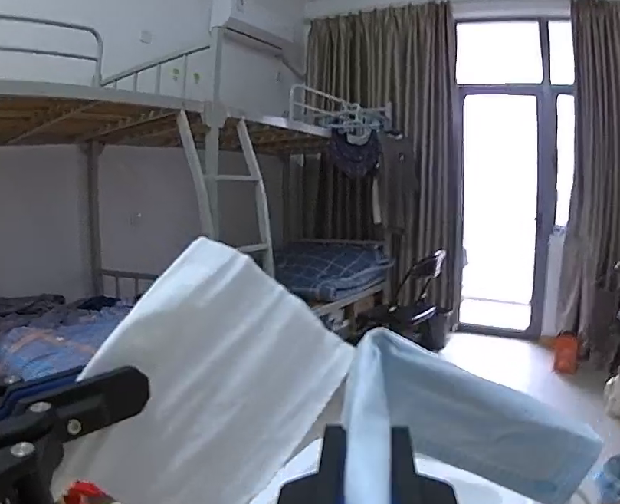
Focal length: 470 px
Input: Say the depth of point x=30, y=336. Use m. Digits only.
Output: 1.32
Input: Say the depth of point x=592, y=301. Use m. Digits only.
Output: 2.76
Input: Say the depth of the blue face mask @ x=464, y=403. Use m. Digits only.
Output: 0.13
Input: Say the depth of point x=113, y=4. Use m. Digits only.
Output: 2.44
